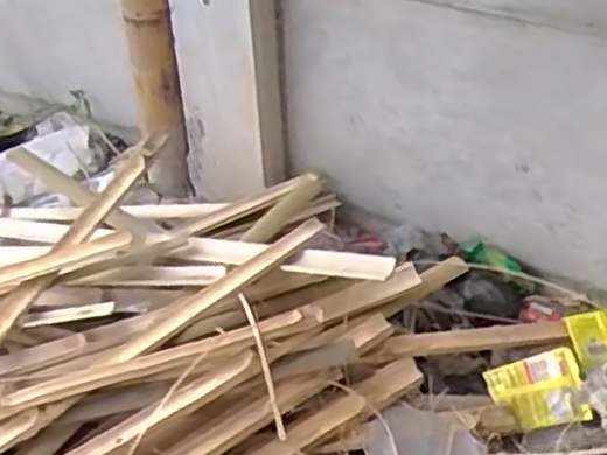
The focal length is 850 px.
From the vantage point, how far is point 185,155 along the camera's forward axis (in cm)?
143.9

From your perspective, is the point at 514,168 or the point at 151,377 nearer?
the point at 151,377

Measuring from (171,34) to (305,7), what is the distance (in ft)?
0.737

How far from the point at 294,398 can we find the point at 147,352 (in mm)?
195

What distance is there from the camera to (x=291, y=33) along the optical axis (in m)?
1.272

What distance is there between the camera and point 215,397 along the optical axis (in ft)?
3.429

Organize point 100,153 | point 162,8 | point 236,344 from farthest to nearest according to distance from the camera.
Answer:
point 100,153, point 162,8, point 236,344

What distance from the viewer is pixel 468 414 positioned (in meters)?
1.108

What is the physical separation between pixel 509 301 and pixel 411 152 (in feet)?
0.871

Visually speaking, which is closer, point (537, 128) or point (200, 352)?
point (200, 352)

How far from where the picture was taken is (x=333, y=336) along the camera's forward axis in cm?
113.6

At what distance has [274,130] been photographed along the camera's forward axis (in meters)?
1.391

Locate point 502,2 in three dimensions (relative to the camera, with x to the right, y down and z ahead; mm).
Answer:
(261, -295, 1114)

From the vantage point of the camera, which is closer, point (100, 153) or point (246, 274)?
point (246, 274)

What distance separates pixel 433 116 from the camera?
123.6 cm

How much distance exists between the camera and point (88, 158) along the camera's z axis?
154.3 cm

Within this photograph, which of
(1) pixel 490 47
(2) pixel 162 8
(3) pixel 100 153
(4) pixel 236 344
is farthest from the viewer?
(3) pixel 100 153

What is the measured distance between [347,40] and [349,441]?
0.557 meters

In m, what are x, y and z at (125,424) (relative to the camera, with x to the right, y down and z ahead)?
(-0.213, 0.235, 1.015)

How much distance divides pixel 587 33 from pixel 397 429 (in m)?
0.564

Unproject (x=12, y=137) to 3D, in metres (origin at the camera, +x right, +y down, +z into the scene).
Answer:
(-0.562, -0.174, 1.635)

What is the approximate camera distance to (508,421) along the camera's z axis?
1108 mm

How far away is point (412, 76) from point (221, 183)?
411 mm
